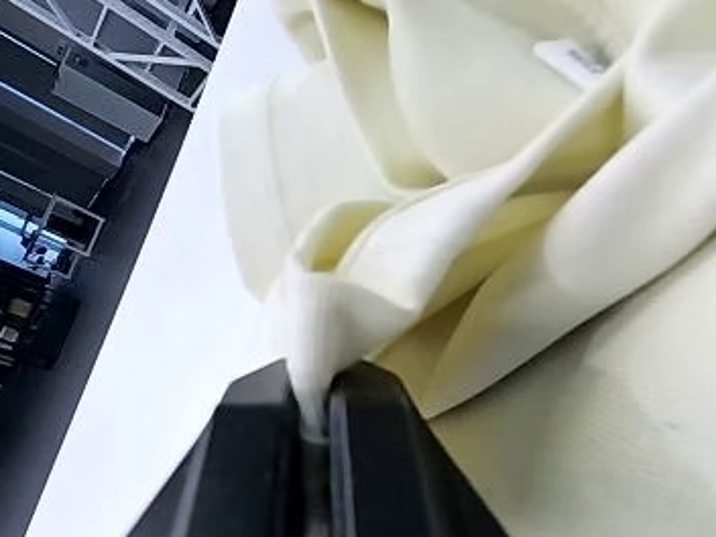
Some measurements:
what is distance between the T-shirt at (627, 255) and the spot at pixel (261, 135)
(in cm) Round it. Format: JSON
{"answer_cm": 9}

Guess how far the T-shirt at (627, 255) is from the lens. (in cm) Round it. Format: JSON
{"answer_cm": 9}

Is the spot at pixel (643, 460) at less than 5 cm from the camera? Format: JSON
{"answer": false}

